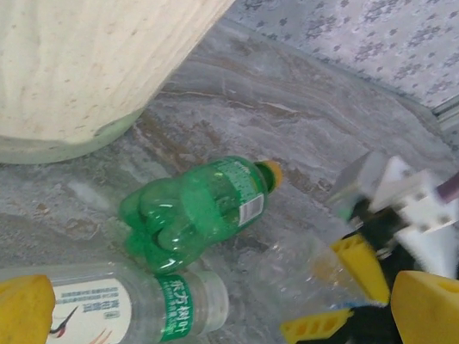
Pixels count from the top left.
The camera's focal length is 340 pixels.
- Is the green bottle at pixel <178, 216> more than 1 inch wide, edge to edge?
- Yes
